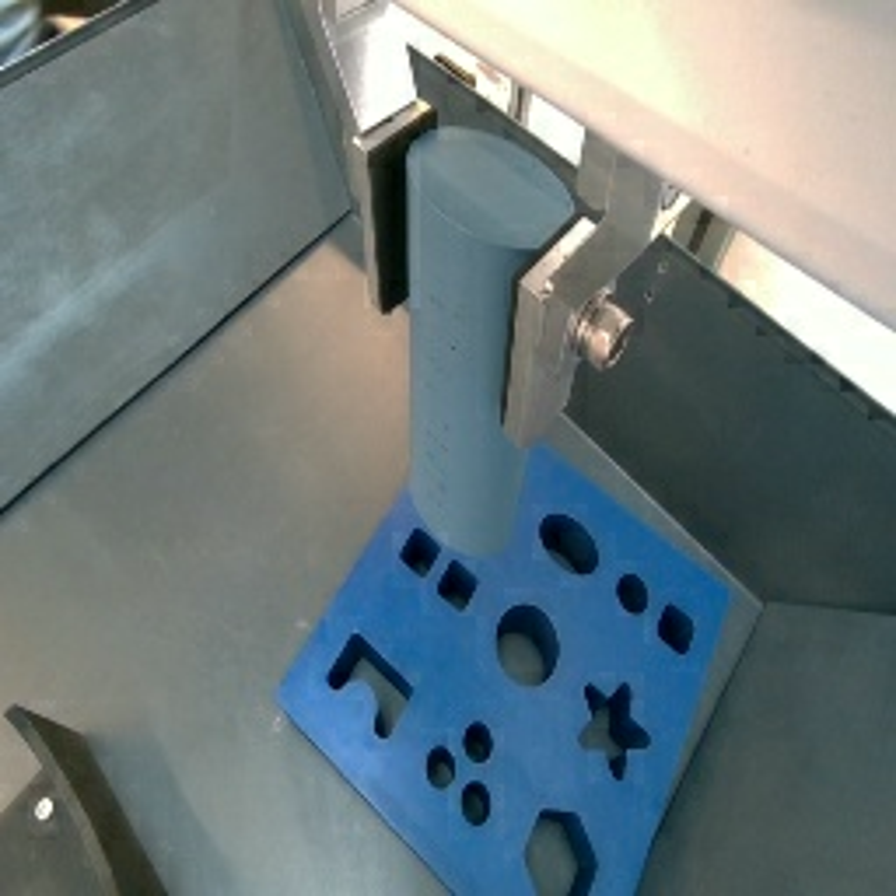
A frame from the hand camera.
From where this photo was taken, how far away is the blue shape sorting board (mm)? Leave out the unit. 362
